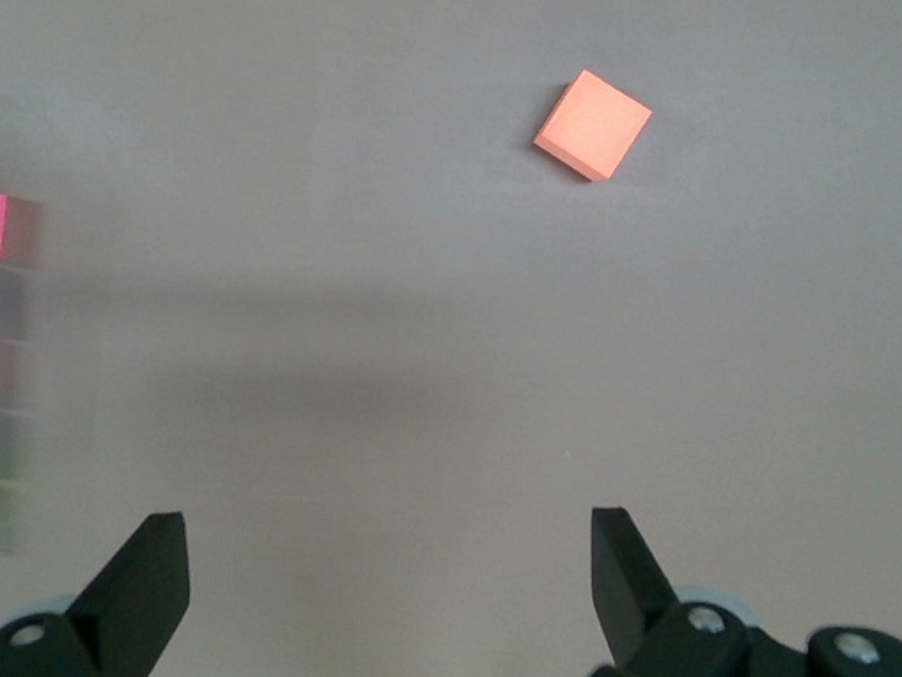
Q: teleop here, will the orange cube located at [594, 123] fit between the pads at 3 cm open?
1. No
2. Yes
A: 1.
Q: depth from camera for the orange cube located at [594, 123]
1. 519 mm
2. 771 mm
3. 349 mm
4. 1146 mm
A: 1.
